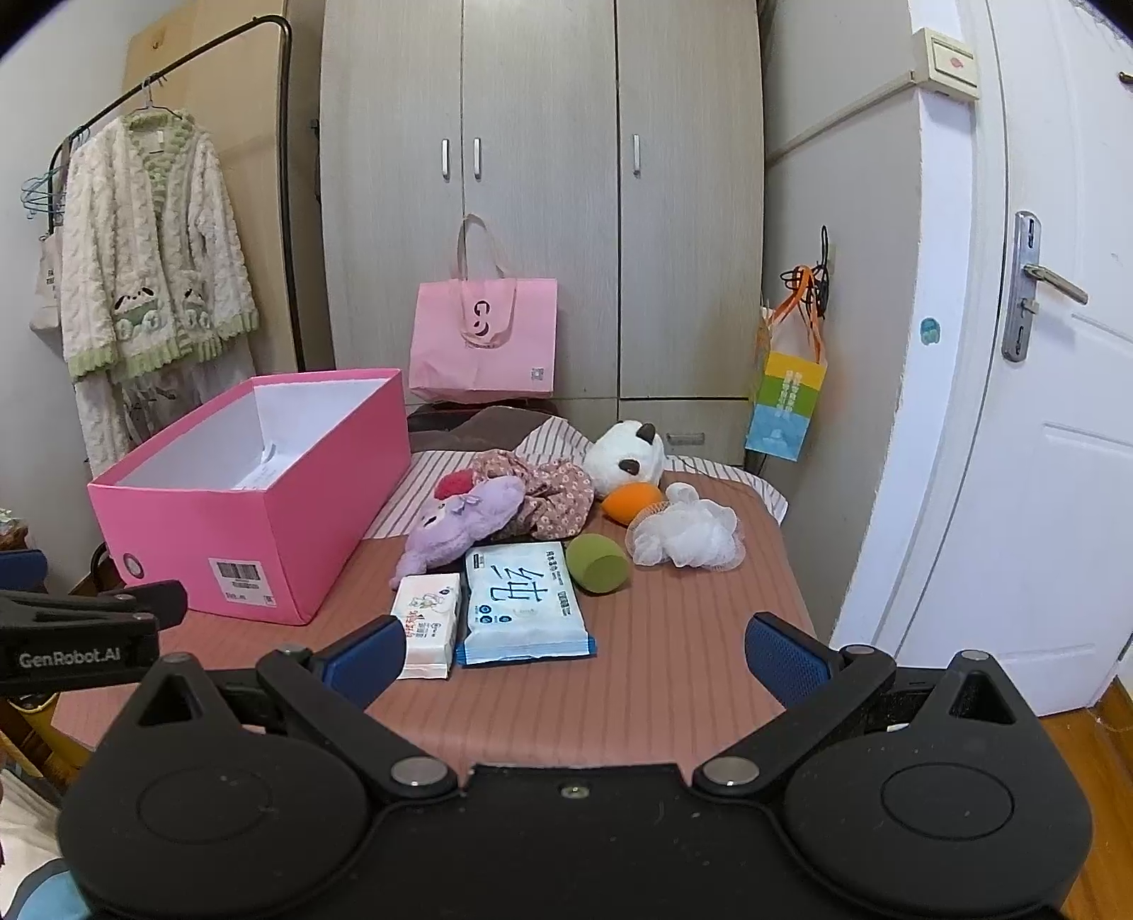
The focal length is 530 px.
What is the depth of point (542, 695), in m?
0.296
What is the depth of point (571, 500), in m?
0.443
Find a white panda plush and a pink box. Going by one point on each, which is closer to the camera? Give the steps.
White panda plush: at (631, 451), depth ≈ 47.2 cm
Pink box: at (249, 502), depth ≈ 28.5 cm
Depths: 28.5 < 47.2
Answer: pink box
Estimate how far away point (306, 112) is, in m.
1.031
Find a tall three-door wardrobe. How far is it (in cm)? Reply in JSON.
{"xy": [600, 132], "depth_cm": 97.2}
